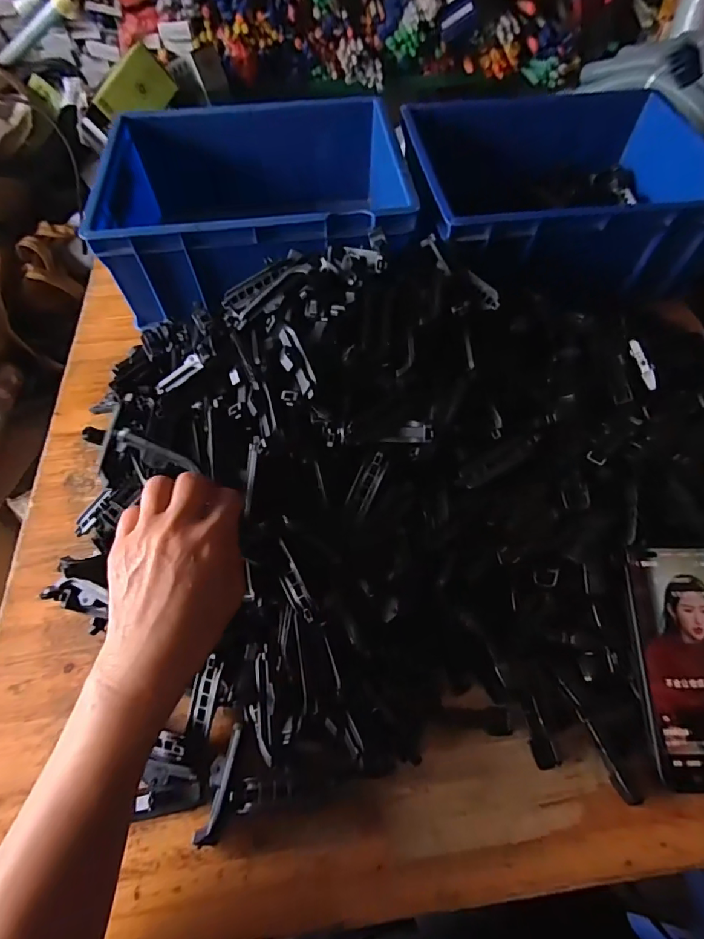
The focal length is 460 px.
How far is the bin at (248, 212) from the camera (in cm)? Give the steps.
Opposite edges: (83, 238), (393, 133)
Physical span ≈ 40.2 cm
Span in pixels = √((393 - 83)² + (238 - 133)²) = 327 px
Depth = focal length × physical span / span in pixels = 460 × 40.2 / 327 = 56.6 cm
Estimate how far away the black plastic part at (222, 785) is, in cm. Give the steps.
Opposite edges: (242, 725), (198, 848)
Physical span ≈ 8.7 cm
Span in pixels = √((242 - 198)² + (848 - 725)²) = 131 px
Depth = focal length × physical span / span in pixels = 460 × 8.7 / 131 = 30.5 cm
